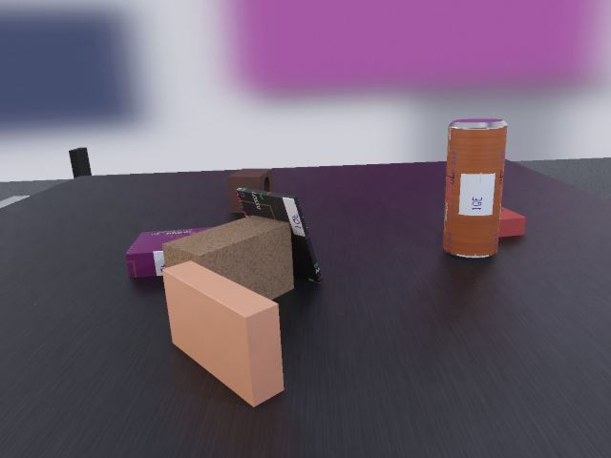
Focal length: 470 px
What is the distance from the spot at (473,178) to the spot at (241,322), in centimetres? 28 centimeters
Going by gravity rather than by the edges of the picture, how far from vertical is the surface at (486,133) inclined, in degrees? 1 degree
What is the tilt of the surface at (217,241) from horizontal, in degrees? 0 degrees
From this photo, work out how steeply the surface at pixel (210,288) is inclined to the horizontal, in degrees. 1 degree
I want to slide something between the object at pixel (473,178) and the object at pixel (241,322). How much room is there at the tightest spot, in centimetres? 26 centimeters
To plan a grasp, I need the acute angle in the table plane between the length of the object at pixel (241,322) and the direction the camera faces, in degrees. 41 degrees
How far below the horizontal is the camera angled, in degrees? 17 degrees
